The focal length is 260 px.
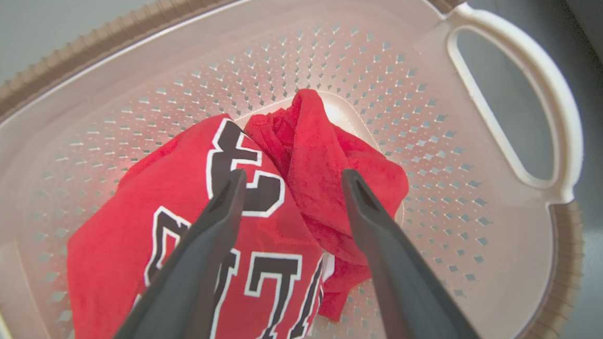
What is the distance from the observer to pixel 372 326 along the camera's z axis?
0.182 m

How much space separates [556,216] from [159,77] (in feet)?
0.790

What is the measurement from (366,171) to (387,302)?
4.52 inches

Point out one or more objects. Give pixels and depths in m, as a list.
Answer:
- plainer red garment (325,177): 0.171 m
- lettered red jersey (262,270): 0.138 m

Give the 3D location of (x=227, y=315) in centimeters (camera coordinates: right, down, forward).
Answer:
(-3.8, 7.5, 13.3)

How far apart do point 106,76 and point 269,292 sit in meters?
0.148

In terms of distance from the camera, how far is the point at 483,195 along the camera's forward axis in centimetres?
16.3

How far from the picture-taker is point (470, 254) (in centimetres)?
16.9

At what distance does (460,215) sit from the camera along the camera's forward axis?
0.600 feet

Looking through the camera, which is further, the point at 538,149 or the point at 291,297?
the point at 538,149

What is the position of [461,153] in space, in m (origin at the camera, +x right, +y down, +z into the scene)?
(0.108, -0.011, 0.169)

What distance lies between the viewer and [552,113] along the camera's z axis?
0.108 metres

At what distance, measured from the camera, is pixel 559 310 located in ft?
0.372

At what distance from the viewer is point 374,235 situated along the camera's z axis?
0.231ft

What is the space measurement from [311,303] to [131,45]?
17.2 cm

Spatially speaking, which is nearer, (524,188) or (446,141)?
(524,188)

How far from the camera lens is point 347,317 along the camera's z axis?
0.200 meters

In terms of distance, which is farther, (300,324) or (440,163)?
(440,163)
